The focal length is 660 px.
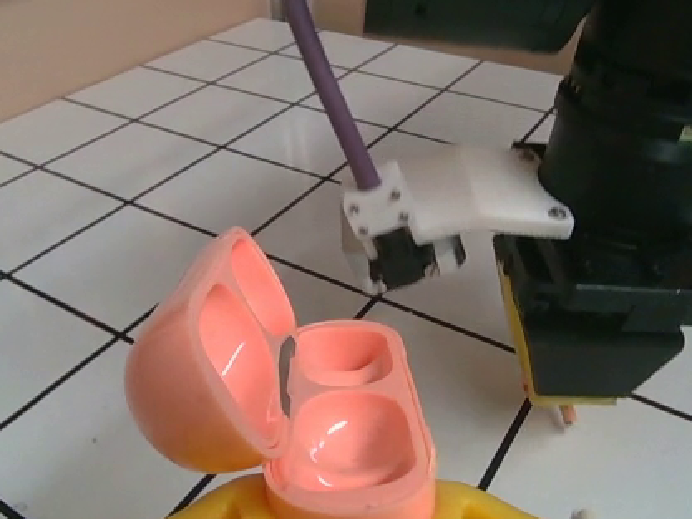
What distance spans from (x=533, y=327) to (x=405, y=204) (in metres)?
0.067

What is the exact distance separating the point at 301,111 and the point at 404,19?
40.9 centimetres

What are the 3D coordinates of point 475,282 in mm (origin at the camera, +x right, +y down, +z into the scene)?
(75, 14, 383)

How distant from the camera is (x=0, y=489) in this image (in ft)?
0.885

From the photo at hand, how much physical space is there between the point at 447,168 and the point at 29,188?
0.357 meters

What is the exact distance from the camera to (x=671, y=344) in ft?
0.781

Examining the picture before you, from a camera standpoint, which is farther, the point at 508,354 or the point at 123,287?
the point at 123,287

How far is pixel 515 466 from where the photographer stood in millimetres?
279

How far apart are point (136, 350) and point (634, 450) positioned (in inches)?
10.64

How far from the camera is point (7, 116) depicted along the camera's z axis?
57.5 cm

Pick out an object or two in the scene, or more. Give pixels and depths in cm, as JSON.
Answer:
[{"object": "open salmon-pink charging case", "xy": [339, 461], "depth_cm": 8.5}]

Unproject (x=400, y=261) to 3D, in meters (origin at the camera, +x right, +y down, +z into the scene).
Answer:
(0.018, 0.001, 0.222)

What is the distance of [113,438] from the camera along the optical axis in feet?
0.957

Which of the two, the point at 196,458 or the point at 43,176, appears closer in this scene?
the point at 196,458

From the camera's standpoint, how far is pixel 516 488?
0.887ft

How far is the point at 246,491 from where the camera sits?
0.265ft

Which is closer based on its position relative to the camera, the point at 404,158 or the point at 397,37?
the point at 397,37

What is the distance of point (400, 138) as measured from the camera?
1.765ft
